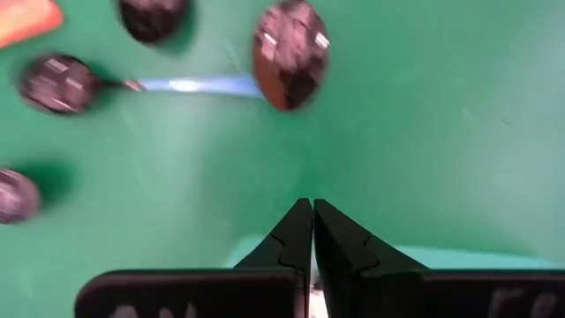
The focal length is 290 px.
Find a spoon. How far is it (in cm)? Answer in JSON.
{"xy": [291, 42], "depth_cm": 14.3}
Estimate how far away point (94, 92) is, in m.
0.16
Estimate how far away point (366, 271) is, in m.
0.06
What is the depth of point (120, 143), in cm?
16.9
